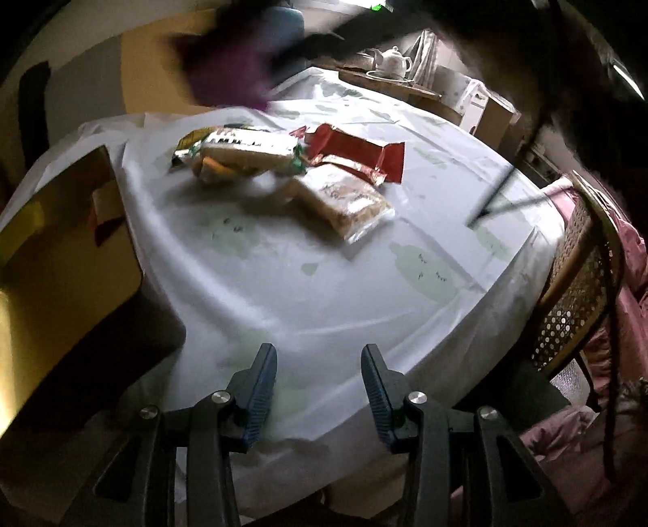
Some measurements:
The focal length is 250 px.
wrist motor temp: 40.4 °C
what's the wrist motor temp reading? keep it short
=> 40.4 °C
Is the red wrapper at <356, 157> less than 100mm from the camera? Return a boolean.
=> false
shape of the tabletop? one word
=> Round
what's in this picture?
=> A gripper's two black fingers face a table with a pale plastic cover and a small pile of wrapped snacks, with a chair to the right and a white teapot in the background.
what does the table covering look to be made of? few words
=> Thin plastic sheet
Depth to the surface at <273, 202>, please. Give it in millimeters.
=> about 216mm
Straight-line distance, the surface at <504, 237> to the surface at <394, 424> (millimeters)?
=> about 291mm
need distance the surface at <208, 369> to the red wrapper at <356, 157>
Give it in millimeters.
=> about 267mm
